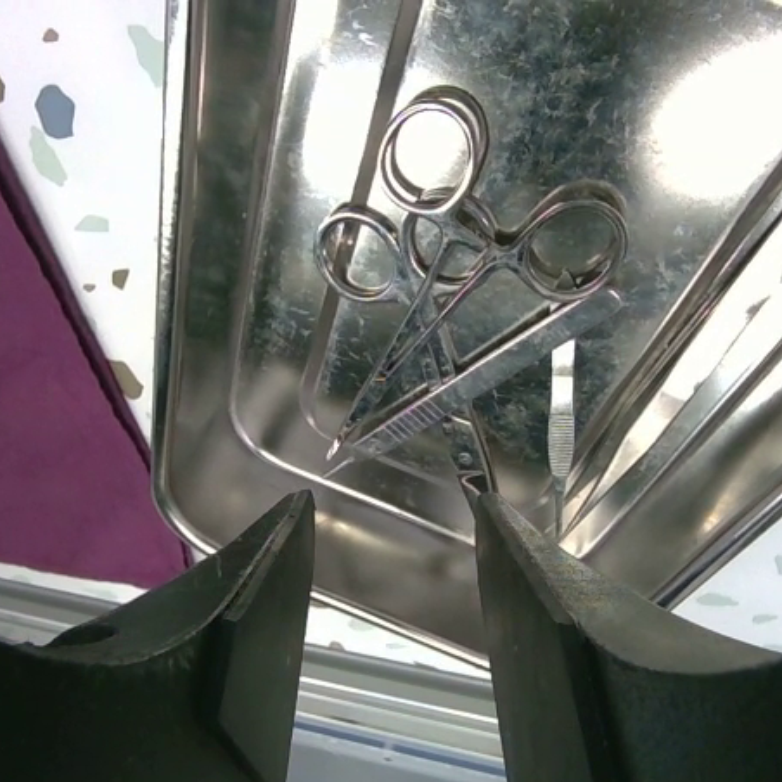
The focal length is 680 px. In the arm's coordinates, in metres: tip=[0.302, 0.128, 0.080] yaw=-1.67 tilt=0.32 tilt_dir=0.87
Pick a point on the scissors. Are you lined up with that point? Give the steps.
Scissors: at (428, 331)
Where the gripper would land: (458, 336)
Error right in the picture ≈ -0.008 m
Error up in the picture ≈ 0.003 m
Picture right, in the arm's axes = (cos(yaw), sin(yaw)) = (cos(-1.67), sin(-1.67)) = (-0.099, -0.995)
Picture up, in the arm's axes = (-sin(yaw), cos(yaw)) = (0.995, -0.099)
Move = error right · picture right + error up · picture up = -0.008 · (-0.099, -0.995) + 0.003 · (0.995, -0.099) = (0.004, 0.008) m
Target = tip + move = (0.302, 0.128) + (0.004, 0.008) = (0.306, 0.136) m
Distance to move = √(0.004² + 0.008²) = 0.009 m
Lined up (within 0.02 m)? 0.009 < 0.02, so yes
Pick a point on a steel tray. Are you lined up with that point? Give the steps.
Steel tray: at (205, 260)
Where the gripper would land: (458, 336)
Error right in the picture ≈ -0.079 m
Error up in the picture ≈ 0.015 m
Picture right, in the arm's axes = (cos(yaw), sin(yaw)) = (cos(-1.67), sin(-1.67)) = (-0.099, -0.995)
Picture up, in the arm's axes = (-sin(yaw), cos(yaw)) = (0.995, -0.099)
Move = error right · picture right + error up · picture up = -0.079 · (-0.099, -0.995) + 0.015 · (0.995, -0.099) = (0.023, 0.077) m
Target = tip + move = (0.302, 0.128) + (0.023, 0.077) = (0.325, 0.205) m
Distance to move = √(0.023² + 0.077²) = 0.080 m
Lined up (within 0.02 m)? 0.080 ≥ 0.02, so no
